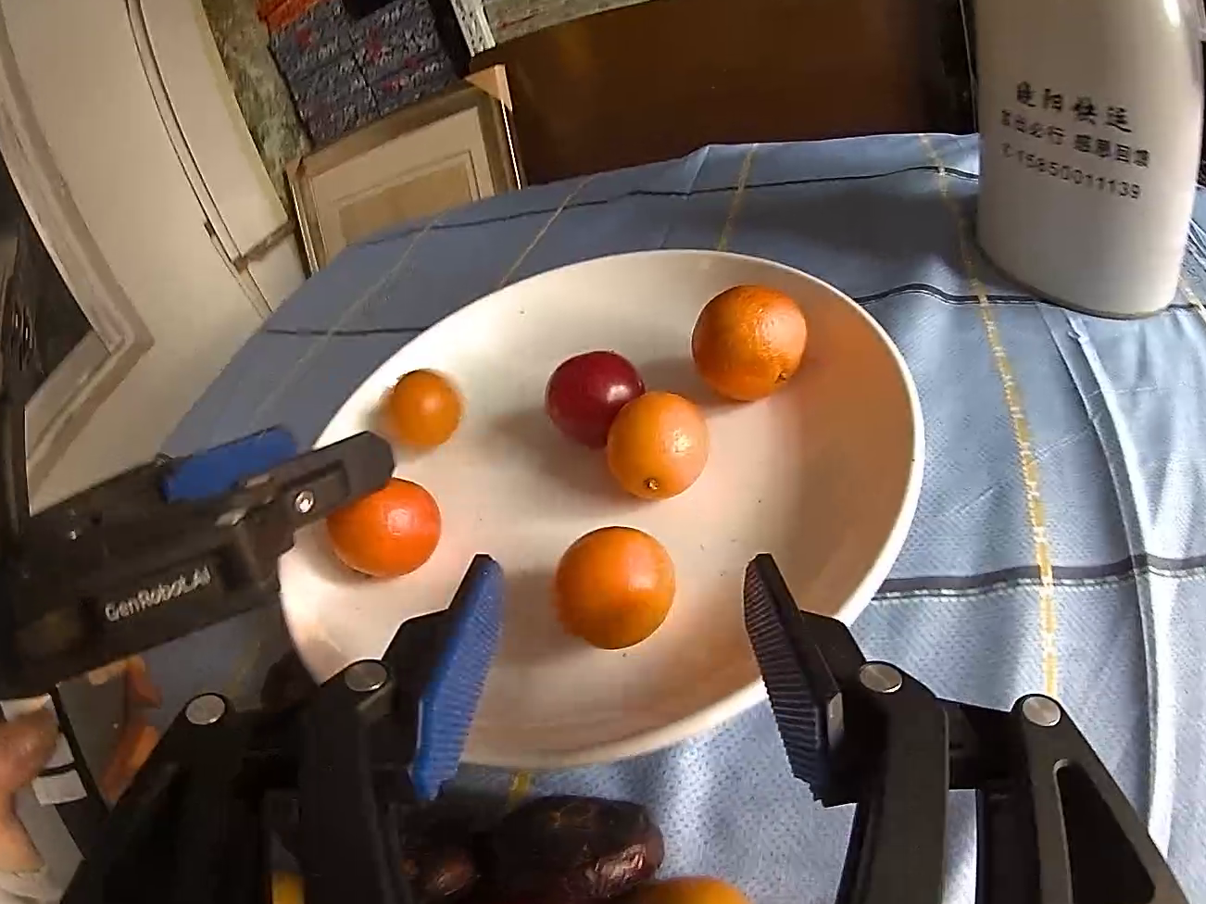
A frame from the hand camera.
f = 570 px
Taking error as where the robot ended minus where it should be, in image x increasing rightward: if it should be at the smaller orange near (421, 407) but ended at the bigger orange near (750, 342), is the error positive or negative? Positive
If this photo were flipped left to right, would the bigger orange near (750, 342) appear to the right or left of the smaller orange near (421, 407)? Left
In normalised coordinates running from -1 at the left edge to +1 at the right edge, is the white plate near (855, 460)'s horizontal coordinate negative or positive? Positive
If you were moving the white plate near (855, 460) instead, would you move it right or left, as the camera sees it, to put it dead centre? Left
